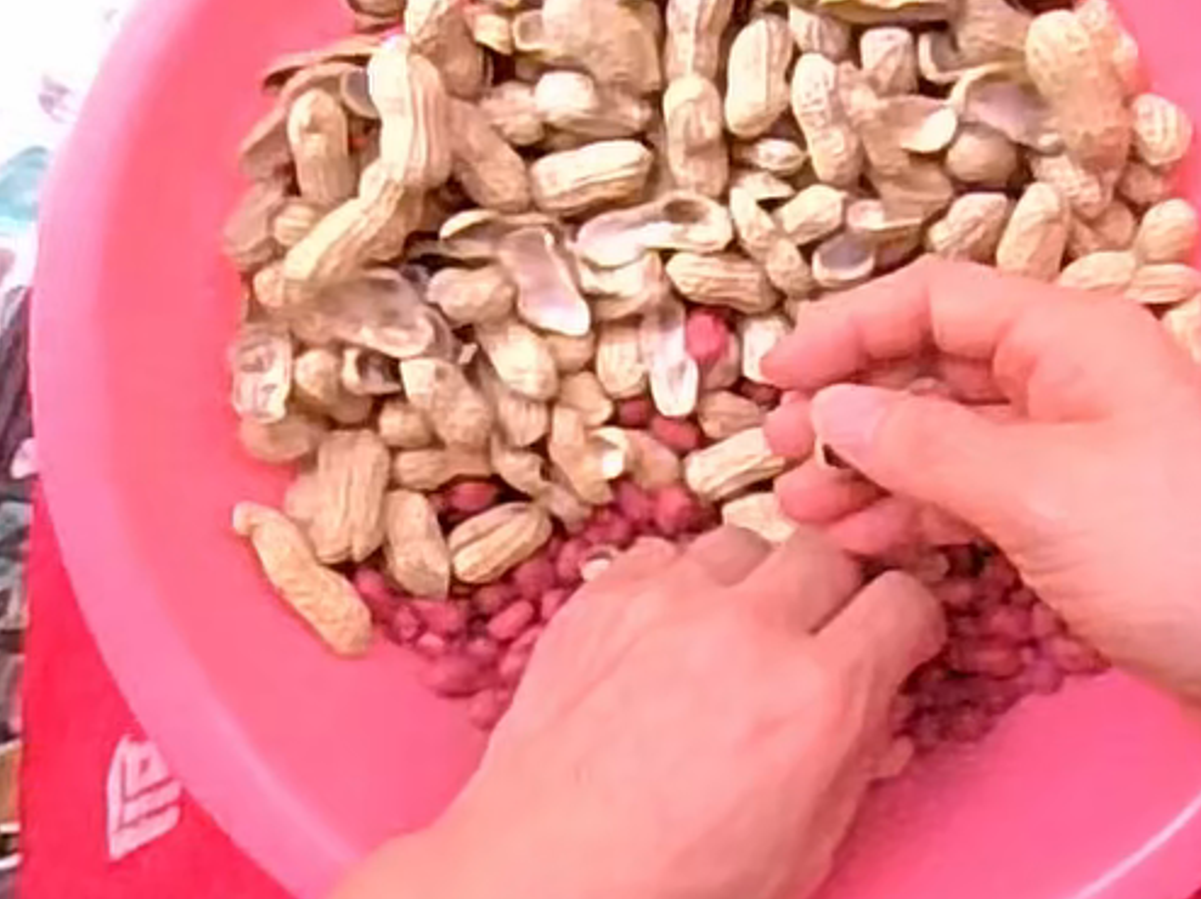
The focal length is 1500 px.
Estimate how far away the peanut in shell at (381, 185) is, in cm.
30.8
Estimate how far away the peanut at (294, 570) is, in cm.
32.9
